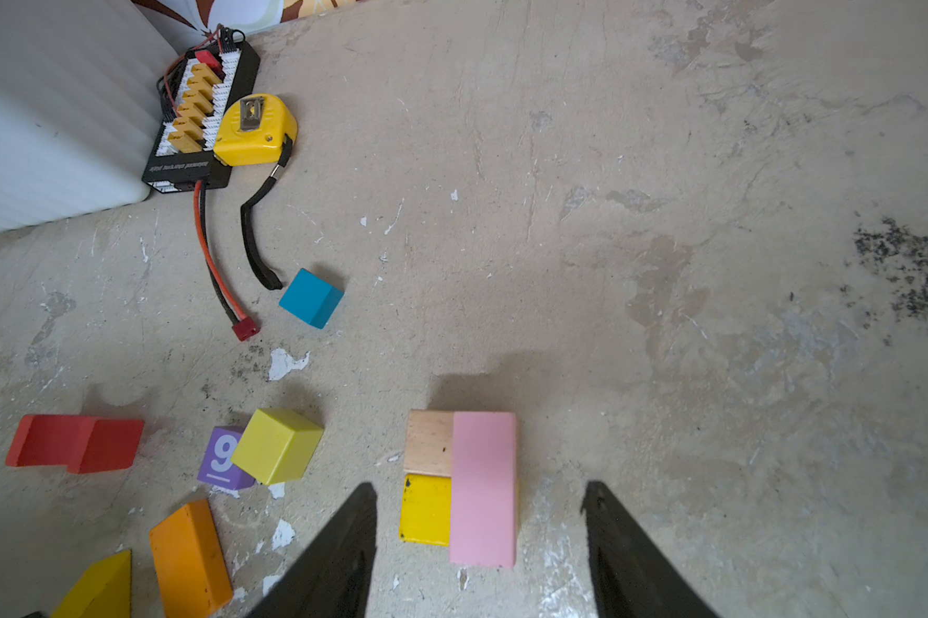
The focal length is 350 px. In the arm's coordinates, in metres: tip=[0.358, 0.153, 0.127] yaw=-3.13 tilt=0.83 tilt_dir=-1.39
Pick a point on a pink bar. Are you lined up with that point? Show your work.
Pink bar: at (483, 488)
Spot straight below the gripper: (503, 478)
Gap right in the image ~ -0.009 m
Gap up in the image ~ -0.005 m
Image right, in the arm's axes = (cos(yaw), sin(yaw)) = (cos(-3.13), sin(-3.13)) = (-1.000, -0.012)
Image up, in the arm's axes = (-sin(yaw), cos(yaw)) = (0.012, -1.000)
Move = gap right * image right + gap up * image up = -0.009 * (-1.000, -0.012) + (-0.005) * (0.012, -1.000) = (0.009, 0.005) m
New position = tip + move = (0.358, 0.153) + (0.009, 0.005) = (0.367, 0.158) m
Distance to move = sqrt(0.009**2 + 0.005**2) = 0.010 m
Lined up (within 0.02 m)? 0.010 < 0.02, so yes
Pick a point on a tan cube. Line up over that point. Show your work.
Tan cube: at (428, 442)
Spot straight below the gripper: (503, 478)
Gap right in the image ~ -0.040 m
Gap up in the image ~ 0.014 m
Image right, in the arm's axes = (cos(yaw), sin(yaw)) = (cos(-3.13), sin(-3.13)) = (-1.000, -0.012)
Image up, in the arm's axes = (-sin(yaw), cos(yaw)) = (0.012, -1.000)
Move = gap right * image right + gap up * image up = -0.040 * (-1.000, -0.012) + 0.014 * (0.012, -1.000) = (0.040, -0.014) m
New position = tip + move = (0.358, 0.153) + (0.040, -0.014) = (0.398, 0.139) m
Distance to move = sqrt(0.040**2 + (-0.014)**2) = 0.042 m
Lined up before the move (within 0.02 m)? 0.042 >= 0.02, so no
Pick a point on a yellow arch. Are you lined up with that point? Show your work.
Yellow arch: at (423, 510)
Spot straight below the gripper: (503, 478)
Gap right in the image ~ -0.041 m
Gap up in the image ~ -0.016 m
Image right, in the arm's axes = (cos(yaw), sin(yaw)) = (cos(-3.13), sin(-3.13)) = (-1.000, -0.012)
Image up, in the arm's axes = (-sin(yaw), cos(yaw)) = (0.012, -1.000)
Move = gap right * image right + gap up * image up = -0.041 * (-1.000, -0.012) + (-0.016) * (0.012, -1.000) = (0.041, 0.016) m
New position = tip + move = (0.358, 0.153) + (0.041, 0.016) = (0.399, 0.169) m
Distance to move = sqrt(0.041**2 + 0.016**2) = 0.044 m
Lined up (within 0.02 m)? 0.044 >= 0.02, so no
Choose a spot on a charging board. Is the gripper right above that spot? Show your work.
Charging board: at (195, 115)
Spot straight below the gripper: (503, 478)
Gap right in the image ~ -0.258 m
Gap up in the image ~ 0.261 m
Image right, in the arm's axes = (cos(yaw), sin(yaw)) = (cos(-3.13), sin(-3.13)) = (-1.000, -0.012)
Image up, in the arm's axes = (-sin(yaw), cos(yaw)) = (0.012, -1.000)
Move = gap right * image right + gap up * image up = -0.258 * (-1.000, -0.012) + 0.261 * (0.012, -1.000) = (0.261, -0.258) m
New position = tip + move = (0.358, 0.153) + (0.261, -0.258) = (0.619, -0.105) m
Distance to move = sqrt(0.261**2 + (-0.258)**2) = 0.367 m
Lined up (within 0.02 m)? 0.367 >= 0.02, so no
